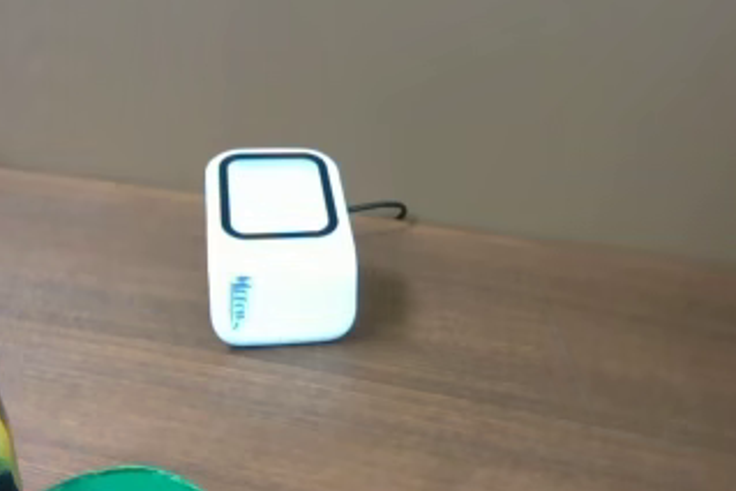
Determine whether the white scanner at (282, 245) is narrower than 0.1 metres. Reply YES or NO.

YES

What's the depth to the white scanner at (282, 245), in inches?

About 17.7 inches

